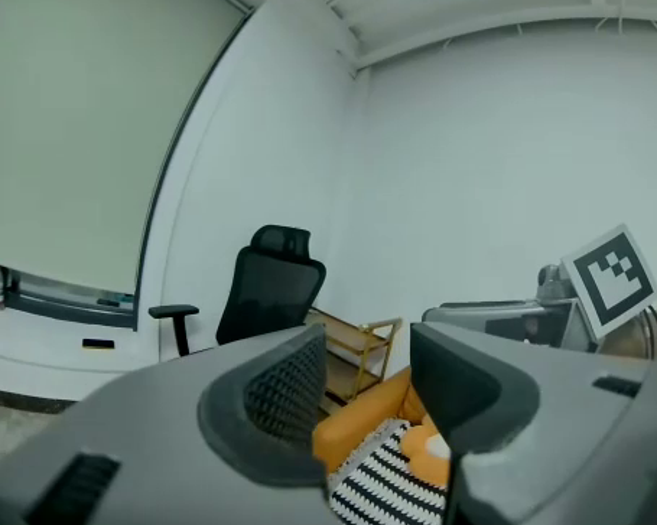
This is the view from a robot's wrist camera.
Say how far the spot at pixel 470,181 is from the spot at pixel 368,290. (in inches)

33.4

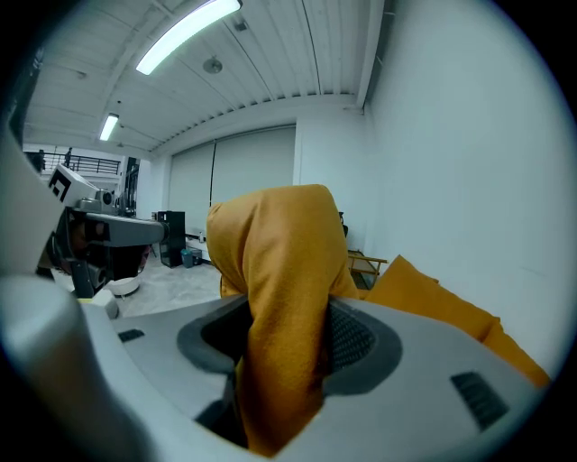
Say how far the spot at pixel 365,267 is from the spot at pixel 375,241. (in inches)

16.4

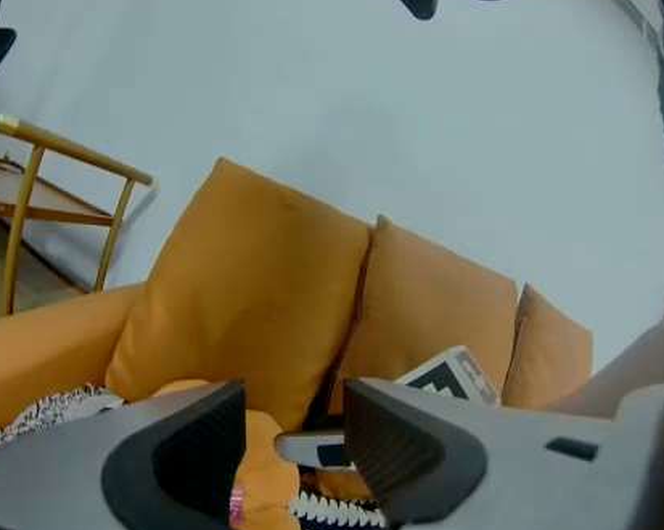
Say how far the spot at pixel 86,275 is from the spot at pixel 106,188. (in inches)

10.3

